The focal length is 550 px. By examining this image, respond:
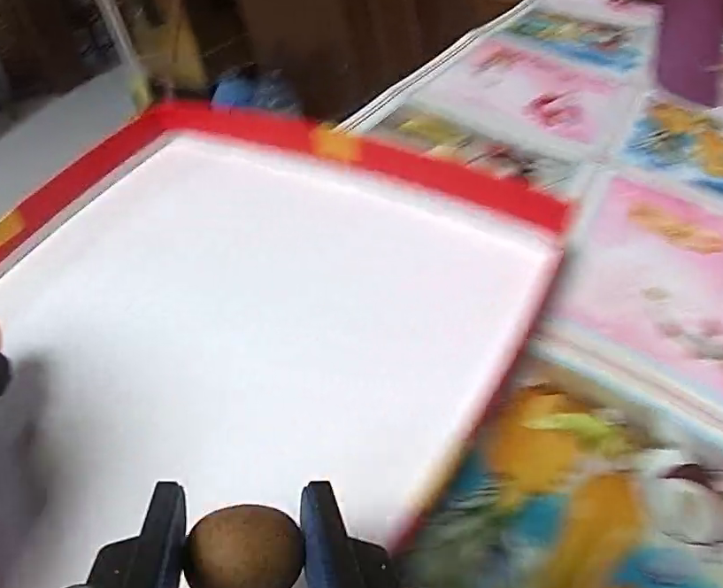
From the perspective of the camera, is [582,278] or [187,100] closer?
[582,278]

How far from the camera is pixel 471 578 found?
0.476 feet

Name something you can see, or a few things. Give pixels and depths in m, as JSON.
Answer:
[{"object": "flowered tablecloth", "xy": [688, 276], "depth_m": 0.227}, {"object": "brown kiwi", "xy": [246, 555], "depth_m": 0.097}]

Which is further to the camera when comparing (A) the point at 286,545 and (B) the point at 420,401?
(B) the point at 420,401

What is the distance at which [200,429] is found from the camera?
18.1 cm

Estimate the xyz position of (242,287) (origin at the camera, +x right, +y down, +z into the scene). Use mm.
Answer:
(-51, -3, 230)

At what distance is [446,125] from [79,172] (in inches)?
8.85

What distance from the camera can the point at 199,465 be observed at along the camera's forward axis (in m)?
0.17

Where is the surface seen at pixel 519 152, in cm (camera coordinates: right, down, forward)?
(9.6, -8.5, 31.1)

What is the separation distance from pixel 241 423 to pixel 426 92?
272mm

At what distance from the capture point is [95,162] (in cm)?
29.2

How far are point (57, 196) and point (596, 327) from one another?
286 millimetres

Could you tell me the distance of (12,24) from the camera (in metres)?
2.73

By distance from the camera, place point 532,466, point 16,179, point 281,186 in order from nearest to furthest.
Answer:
point 532,466 → point 281,186 → point 16,179

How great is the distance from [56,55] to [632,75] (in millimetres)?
3635

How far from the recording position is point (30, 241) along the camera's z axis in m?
0.27

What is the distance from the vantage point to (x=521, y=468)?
17.1 cm

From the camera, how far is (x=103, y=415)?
18.6 cm
